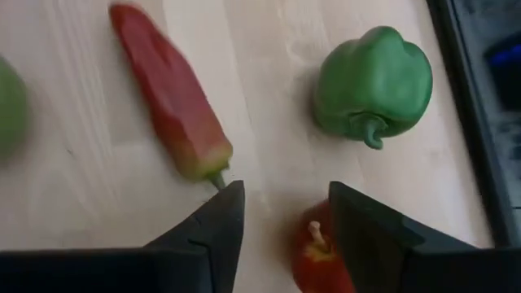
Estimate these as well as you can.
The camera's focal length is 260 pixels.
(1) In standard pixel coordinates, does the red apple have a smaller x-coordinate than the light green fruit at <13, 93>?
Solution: No
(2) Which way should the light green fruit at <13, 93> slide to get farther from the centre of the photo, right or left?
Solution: Left
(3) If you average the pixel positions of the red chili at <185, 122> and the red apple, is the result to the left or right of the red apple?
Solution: Left
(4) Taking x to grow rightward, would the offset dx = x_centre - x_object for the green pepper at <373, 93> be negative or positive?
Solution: Negative
